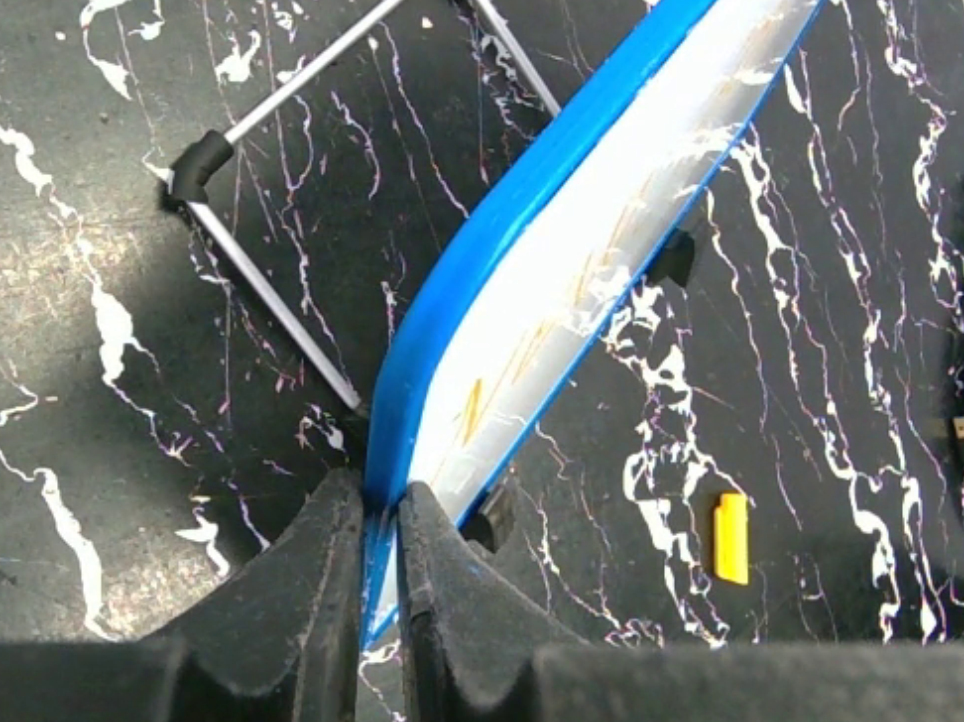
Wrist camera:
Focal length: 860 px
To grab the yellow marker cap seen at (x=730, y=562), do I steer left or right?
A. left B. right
B
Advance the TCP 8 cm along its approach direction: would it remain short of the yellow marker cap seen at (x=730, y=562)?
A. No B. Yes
B
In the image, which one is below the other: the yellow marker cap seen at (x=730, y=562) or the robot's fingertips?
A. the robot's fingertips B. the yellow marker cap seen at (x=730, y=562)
B
